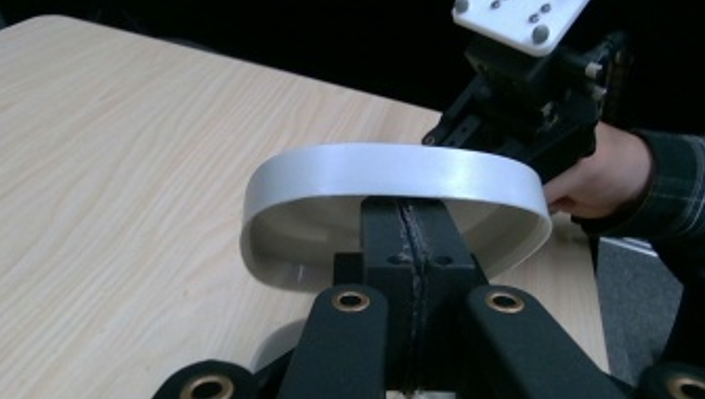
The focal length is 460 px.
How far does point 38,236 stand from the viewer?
28.6cm

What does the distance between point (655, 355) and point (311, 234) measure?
1.157 metres

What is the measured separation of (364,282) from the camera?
8.3 centimetres

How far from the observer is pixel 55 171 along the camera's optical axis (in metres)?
0.331

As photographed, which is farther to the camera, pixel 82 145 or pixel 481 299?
pixel 82 145

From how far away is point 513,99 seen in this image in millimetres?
234

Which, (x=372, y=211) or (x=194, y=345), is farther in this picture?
(x=194, y=345)

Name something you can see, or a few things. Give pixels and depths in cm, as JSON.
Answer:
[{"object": "lid", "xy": [397, 173], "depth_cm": 10.6}]

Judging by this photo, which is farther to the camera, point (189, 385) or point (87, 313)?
point (87, 313)

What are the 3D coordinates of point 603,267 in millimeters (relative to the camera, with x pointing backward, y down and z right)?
(-1190, 181, 664)

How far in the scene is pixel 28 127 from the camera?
1.197ft

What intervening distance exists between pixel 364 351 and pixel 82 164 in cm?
34.7

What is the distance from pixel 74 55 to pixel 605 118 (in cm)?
47.7

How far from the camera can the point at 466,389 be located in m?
0.077

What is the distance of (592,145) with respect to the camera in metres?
0.231

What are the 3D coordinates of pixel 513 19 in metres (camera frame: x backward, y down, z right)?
(-0.194, -0.077, 0.069)

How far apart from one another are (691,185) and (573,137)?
0.110 metres

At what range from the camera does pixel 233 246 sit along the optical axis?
0.299 meters
